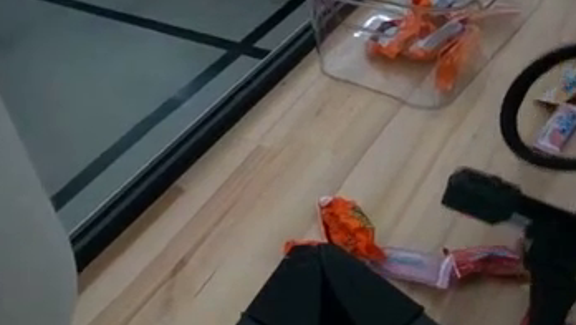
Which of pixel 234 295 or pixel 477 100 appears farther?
pixel 477 100

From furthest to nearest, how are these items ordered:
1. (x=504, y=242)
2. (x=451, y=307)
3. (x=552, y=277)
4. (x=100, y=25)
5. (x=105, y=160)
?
1. (x=100, y=25)
2. (x=105, y=160)
3. (x=504, y=242)
4. (x=451, y=307)
5. (x=552, y=277)

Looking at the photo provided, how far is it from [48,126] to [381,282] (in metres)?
2.122

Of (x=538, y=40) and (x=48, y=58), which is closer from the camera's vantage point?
(x=538, y=40)

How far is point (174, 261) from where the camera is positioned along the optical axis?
0.406 m

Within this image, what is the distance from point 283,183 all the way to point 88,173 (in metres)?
1.472

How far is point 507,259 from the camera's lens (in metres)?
0.366

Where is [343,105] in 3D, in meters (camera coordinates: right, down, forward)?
(0.053, -0.055, 0.525)

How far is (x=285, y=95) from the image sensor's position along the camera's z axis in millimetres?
547

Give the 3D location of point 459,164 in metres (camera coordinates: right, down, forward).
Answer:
(0.141, 0.002, 0.450)

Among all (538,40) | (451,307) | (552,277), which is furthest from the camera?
(538,40)

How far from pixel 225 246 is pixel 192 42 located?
6.611 feet

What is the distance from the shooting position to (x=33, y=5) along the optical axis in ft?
9.112

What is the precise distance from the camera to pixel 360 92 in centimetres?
53.8

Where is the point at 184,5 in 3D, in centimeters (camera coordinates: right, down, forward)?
(-49.8, -74.9, 256.5)

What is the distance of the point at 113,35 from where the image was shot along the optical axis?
96.07 inches

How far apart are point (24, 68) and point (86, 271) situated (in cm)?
222.1

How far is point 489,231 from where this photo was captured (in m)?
0.397

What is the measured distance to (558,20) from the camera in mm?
589

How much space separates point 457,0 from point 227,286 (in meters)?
0.415

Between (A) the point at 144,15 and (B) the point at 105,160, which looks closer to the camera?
(B) the point at 105,160

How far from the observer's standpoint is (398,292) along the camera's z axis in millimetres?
82

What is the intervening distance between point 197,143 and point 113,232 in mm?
112
